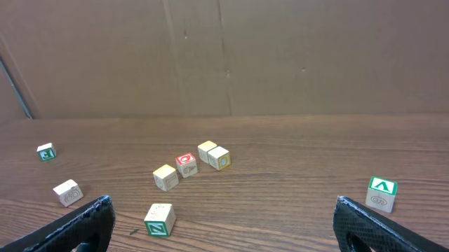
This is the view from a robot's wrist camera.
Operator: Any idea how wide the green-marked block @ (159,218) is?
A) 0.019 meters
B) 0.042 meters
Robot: B
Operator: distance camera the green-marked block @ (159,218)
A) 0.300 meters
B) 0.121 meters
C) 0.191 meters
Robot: A
